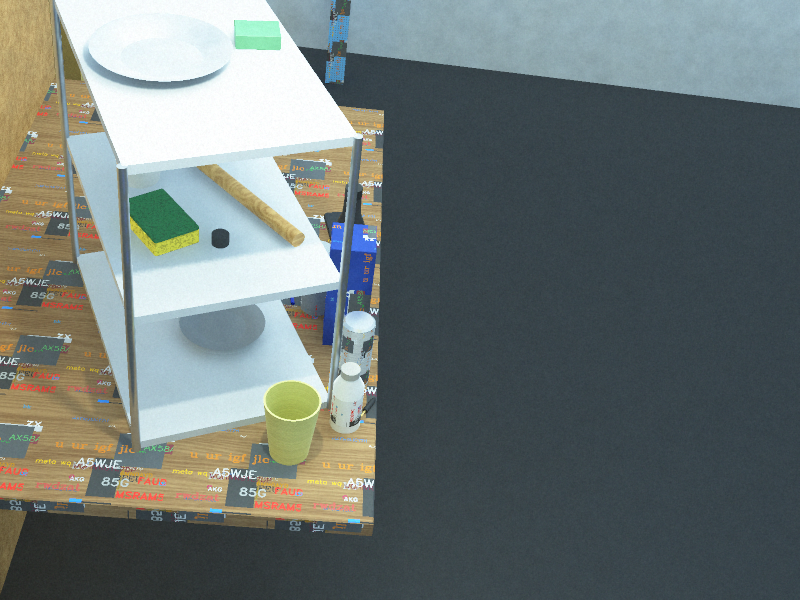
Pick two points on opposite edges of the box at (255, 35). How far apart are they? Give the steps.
Real size ≈ 6.7 cm
Opposite edges: (234, 35), (280, 35)
Size in the image = 280 - 234 = 46 px
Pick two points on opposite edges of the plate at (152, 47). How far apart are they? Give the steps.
Real size ≈ 19.9 cm
Opposite edges: (88, 47), (232, 47)
Size in the image = 232 - 88 = 144 px
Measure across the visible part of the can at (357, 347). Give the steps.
Real size ≈ 4.8 cm
Opposite edges: (341, 345), (371, 349)
Size in the image = √((371 - 341)² + (349 - 345)²) = 30 px
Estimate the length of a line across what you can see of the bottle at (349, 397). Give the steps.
Real size ≈ 4.8 cm
Opposite edges: (332, 395), (362, 399)
Size in the image = √((362 - 332)² + (399 - 395)²) = 30 px
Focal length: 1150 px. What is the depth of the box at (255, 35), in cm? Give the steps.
Depth = focal length × real size / size in the image = 1150 × 6.7 / 46 = 167.5 cm
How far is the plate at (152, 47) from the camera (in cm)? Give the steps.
Depth = focal length × real size / size in the image = 1150 × 19.9 / 144 = 158.9 cm
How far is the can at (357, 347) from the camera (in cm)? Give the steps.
Depth = focal length × real size / size in the image = 1150 × 4.8 / 30 = 184.0 cm
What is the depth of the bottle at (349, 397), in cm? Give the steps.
Depth = focal length × real size / size in the image = 1150 × 4.8 / 30 = 184.0 cm
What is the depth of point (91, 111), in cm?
246.0
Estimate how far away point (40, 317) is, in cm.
194.9
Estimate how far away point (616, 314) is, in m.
3.44
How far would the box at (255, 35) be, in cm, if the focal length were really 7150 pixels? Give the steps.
Depth = focal length × real size / size in the image = 7150 × 6.7 / 46 = 1041.4 cm
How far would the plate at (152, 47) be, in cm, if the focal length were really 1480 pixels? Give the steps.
Depth = focal length × real size / size in the image = 1480 × 19.9 / 144 = 204.5 cm
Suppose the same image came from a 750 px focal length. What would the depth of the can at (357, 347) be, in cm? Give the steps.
Depth = focal length × real size / size in the image = 750 × 4.8 / 30 = 120.0 cm
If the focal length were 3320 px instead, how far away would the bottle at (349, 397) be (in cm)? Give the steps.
Depth = focal length × real size / size in the image = 3320 × 4.8 / 30 = 531.2 cm
